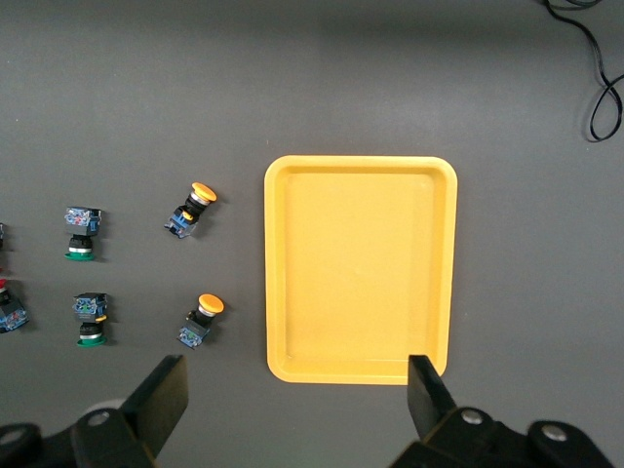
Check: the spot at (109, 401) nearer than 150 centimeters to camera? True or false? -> true
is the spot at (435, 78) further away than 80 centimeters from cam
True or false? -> false
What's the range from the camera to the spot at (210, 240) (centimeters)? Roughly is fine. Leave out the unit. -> 57
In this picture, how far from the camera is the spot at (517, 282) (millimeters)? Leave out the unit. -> 558
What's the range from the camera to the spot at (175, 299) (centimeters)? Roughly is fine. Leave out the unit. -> 58
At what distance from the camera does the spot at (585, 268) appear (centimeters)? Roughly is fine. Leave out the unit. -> 55
